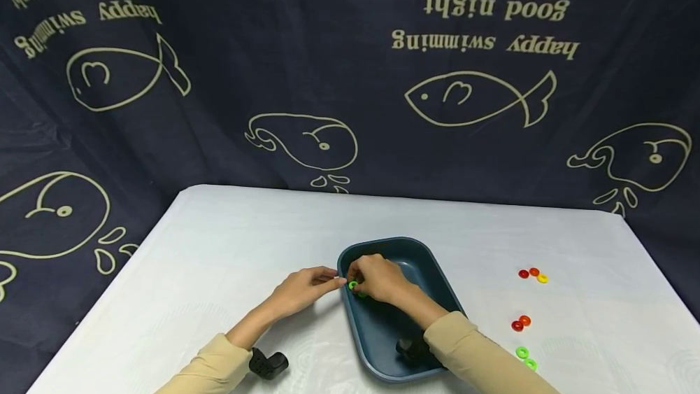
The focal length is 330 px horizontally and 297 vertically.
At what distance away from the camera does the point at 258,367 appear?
0.406 meters

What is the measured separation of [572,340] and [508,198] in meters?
0.325

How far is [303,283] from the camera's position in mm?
474

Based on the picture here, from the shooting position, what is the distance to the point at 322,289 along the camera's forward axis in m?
0.470

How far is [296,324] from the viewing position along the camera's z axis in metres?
0.519

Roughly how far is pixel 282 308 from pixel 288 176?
0.377 meters

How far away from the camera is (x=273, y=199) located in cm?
73.4

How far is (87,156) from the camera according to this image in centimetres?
53.9

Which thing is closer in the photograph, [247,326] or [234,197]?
[247,326]

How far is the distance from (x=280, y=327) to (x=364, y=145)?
1.242ft

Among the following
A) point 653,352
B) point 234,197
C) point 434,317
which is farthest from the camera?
point 234,197

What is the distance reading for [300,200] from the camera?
72.2cm

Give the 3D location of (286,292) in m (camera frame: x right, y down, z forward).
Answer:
(-0.088, 0.149, 0.457)

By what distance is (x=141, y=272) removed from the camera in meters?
0.597

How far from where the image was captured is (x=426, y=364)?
0.457 meters

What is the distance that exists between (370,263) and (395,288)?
2.74 inches

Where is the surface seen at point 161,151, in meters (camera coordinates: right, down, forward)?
(-0.386, -0.104, 0.692)

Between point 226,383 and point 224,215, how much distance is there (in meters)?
0.388

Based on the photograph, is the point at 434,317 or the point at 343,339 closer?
the point at 434,317

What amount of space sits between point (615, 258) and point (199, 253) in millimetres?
791

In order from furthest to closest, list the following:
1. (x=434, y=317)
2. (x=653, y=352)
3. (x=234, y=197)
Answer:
1. (x=234, y=197)
2. (x=653, y=352)
3. (x=434, y=317)

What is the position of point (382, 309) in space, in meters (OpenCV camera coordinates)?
(0.055, 0.208, 0.533)

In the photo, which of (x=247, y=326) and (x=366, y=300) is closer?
(x=247, y=326)
